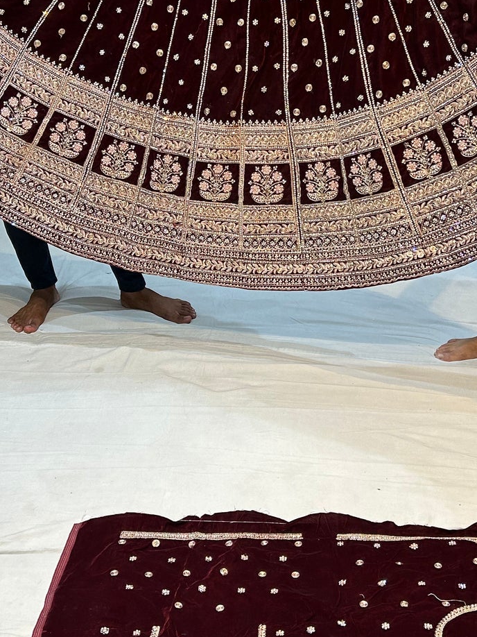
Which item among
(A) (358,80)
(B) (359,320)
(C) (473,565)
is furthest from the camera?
(B) (359,320)

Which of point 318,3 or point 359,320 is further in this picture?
point 359,320

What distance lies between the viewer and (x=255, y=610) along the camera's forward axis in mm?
1568

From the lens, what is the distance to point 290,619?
1553 mm

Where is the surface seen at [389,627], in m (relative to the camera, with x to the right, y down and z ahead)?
(0.24, 0.48, 1.54)

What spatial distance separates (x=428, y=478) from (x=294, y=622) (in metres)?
0.46

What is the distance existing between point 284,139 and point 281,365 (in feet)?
1.79

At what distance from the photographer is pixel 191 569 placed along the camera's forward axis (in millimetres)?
1646

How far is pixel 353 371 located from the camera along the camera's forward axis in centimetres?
224

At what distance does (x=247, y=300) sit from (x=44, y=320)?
21.7 inches

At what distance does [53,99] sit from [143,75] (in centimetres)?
21

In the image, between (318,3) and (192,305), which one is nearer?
(318,3)

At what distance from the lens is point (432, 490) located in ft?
6.04

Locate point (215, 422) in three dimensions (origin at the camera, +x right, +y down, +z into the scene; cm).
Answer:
(-5, 22, 204)

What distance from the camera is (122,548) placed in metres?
1.69

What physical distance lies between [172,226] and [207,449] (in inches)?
19.8

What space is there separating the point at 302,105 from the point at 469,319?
2.77 ft

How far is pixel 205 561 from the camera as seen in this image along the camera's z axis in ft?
5.45

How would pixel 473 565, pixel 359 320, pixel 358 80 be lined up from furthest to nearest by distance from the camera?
pixel 359 320 > pixel 358 80 > pixel 473 565

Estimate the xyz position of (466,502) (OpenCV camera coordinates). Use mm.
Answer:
(432, 343, 1812)

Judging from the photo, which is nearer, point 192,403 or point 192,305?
point 192,403

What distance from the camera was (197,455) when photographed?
194 cm

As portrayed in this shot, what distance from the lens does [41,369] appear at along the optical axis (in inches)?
88.0
